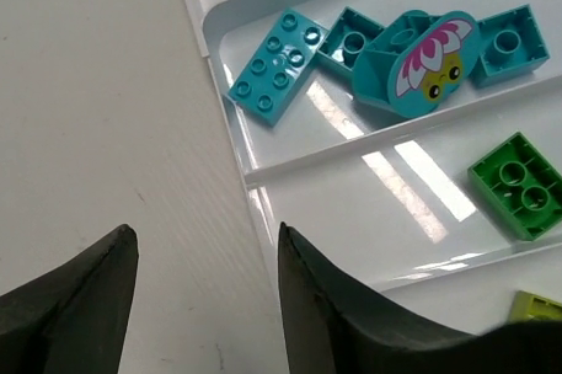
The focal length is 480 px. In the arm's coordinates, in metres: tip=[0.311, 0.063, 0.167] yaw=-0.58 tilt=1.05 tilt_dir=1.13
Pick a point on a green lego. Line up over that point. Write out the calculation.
Green lego: at (528, 194)
Where the gripper would land: (272, 247)
Offset right in the picture ≈ 0.139 m
Offset up in the picture ≈ 0.027 m
Picture right, in the arm's axes = (cos(yaw), sin(yaw)) = (cos(-0.58), sin(-0.58)) = (0.836, -0.548)
Picture up, in the arm's axes = (-sin(yaw), cos(yaw)) = (0.548, 0.836)
Move = offset right × picture right + offset up × picture up = 0.139 × (0.836, -0.548) + 0.027 × (0.548, 0.836) = (0.131, -0.054) m
New position = tip + move = (0.311, 0.063) + (0.131, -0.054) = (0.442, 0.009) m
Distance to move = √(0.131² + (-0.054)²) = 0.142 m
Lined up to begin with (within 0.02 m)? 0.142 ≥ 0.02, so no
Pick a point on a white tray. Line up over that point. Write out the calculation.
White tray: at (369, 183)
Where the gripper would land: (272, 247)
Offset right in the picture ≈ 0.059 m
Offset up in the picture ≈ 0.038 m
Picture right, in the arm's axes = (cos(yaw), sin(yaw)) = (cos(-0.58), sin(-0.58)) = (0.836, -0.548)
Picture up, in the arm's axes = (-sin(yaw), cos(yaw)) = (0.548, 0.836)
Move = offset right × picture right + offset up × picture up = 0.059 × (0.836, -0.548) + 0.038 × (0.548, 0.836) = (0.070, -0.001) m
New position = tip + move = (0.311, 0.063) + (0.070, -0.001) = (0.381, 0.062) m
Distance to move = √(0.070² + (-0.001)²) = 0.070 m
Lined up to begin with (within 0.02 m)? 0.070 ≥ 0.02, so no
